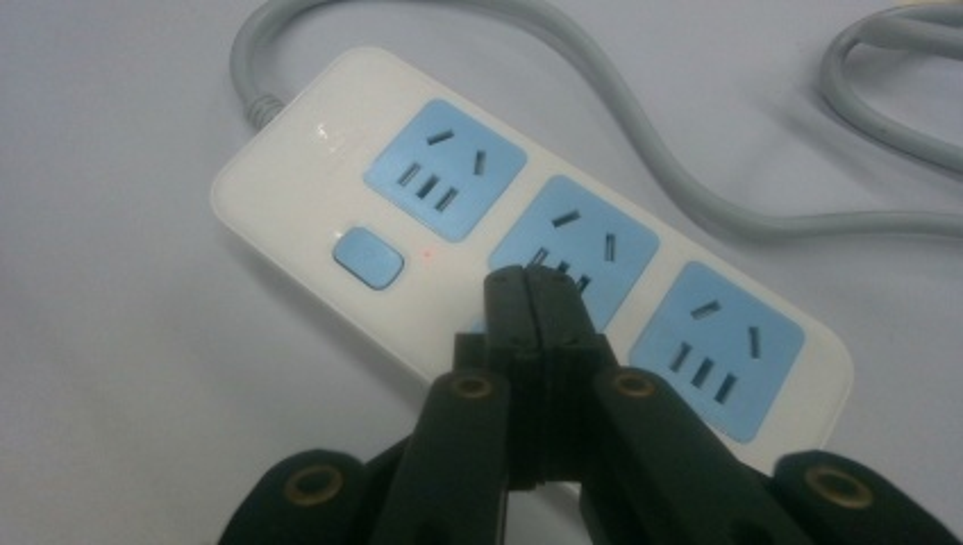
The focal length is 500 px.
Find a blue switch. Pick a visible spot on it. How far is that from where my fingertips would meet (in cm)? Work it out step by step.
Where the fingertips would meet: at (519, 301), depth ~ 11.2 cm
Blue switch: at (366, 255), depth ~ 12.9 cm
Ahead = object depth - fingertip depth = 12.9 - 11.2 = 1.7 cm
Right of the fingertips ~ -3.8 cm
Down from the fingertips ~ -1.1 cm
Total distance = sqrt(ahead**2 + right**2 + down**2) = sqrt(1.7**2 + (-3.8)**2 + (-1.1)**2) = 4.3 cm
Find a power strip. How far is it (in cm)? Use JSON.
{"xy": [389, 191], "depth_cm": 13.4}
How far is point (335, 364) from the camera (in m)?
0.148
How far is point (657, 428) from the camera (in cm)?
6.2
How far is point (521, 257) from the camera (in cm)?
12.9
